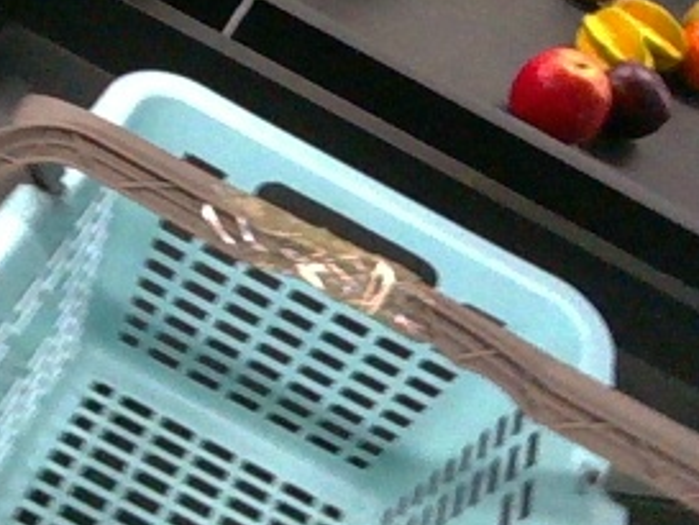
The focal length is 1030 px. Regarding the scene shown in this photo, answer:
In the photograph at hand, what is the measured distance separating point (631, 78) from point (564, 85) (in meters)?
0.11

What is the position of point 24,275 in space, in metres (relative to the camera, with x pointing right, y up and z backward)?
(-0.138, -0.006, -0.424)

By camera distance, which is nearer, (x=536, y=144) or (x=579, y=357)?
(x=579, y=357)

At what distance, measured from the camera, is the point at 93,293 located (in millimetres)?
610

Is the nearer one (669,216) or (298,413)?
(298,413)

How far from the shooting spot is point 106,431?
607mm

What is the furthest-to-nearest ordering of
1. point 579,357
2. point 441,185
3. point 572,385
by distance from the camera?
1. point 441,185
2. point 579,357
3. point 572,385

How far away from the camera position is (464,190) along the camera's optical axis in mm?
826

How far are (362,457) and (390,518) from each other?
4.1 cm

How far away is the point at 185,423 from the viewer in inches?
25.01

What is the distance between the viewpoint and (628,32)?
1191mm

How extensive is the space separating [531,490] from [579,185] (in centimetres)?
47.4

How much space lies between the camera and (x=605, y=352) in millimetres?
545

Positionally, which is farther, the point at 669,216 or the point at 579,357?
the point at 669,216

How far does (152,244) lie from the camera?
58.6cm

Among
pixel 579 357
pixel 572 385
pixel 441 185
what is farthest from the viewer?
pixel 441 185

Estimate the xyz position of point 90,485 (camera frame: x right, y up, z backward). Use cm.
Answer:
(-14.7, -12.6, -57.8)

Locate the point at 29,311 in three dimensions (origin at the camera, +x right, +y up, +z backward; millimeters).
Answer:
(-147, -23, -462)

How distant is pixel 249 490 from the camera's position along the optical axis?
626mm

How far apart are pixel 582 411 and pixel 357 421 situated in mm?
319

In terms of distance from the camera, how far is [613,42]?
1194 millimetres

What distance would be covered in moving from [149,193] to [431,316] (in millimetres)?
93

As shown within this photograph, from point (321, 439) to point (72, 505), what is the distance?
16.1 centimetres
